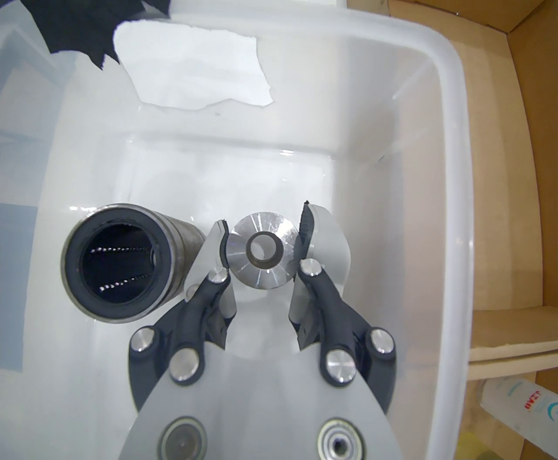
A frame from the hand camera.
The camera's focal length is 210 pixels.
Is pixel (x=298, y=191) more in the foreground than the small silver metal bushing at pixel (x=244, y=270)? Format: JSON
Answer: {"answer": false}
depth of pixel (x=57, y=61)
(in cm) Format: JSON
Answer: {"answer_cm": 9.3}
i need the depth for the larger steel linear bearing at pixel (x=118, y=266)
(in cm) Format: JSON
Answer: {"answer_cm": 10.3}
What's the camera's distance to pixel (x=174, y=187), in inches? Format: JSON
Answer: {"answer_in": 6.4}
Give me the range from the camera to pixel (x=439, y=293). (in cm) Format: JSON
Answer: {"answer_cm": 7.0}
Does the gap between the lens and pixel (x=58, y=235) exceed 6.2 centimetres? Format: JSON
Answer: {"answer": true}
